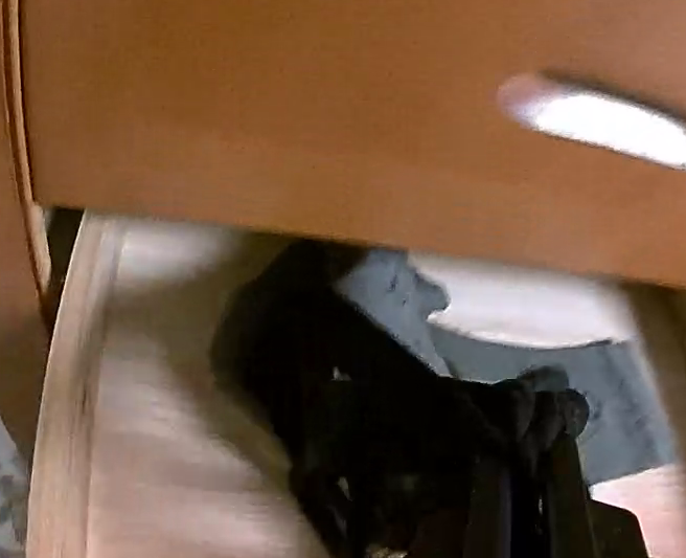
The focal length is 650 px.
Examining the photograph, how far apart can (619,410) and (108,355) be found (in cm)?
26.8

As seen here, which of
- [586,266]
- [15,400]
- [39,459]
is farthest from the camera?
[15,400]

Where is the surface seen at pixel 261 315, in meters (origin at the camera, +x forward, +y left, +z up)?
(0.298, 0.038, -0.017)

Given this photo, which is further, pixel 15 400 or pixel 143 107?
pixel 15 400

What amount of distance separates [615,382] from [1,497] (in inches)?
16.14

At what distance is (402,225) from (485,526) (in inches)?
5.51

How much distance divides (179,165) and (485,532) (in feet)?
0.474

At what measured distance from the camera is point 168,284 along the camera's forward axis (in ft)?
1.026

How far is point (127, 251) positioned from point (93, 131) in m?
0.145

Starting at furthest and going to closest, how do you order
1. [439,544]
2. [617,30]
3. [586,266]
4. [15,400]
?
[15,400], [586,266], [617,30], [439,544]

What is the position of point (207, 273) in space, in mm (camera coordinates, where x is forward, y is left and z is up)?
(322, 69, 3)

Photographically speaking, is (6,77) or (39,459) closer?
(6,77)

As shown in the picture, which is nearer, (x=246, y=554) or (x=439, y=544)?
(x=439, y=544)

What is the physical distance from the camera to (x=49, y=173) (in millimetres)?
190

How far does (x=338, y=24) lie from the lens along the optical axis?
155mm

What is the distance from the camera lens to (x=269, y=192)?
20.3cm

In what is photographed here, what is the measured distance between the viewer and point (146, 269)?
1.029ft

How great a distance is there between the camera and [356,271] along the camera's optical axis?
0.293 meters

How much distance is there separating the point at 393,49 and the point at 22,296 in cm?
16.6

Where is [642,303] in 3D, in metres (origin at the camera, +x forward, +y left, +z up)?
(0.389, -0.196, -0.016)

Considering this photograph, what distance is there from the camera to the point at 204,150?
188mm

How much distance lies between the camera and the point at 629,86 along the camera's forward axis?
170 mm

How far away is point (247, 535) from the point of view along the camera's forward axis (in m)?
0.250
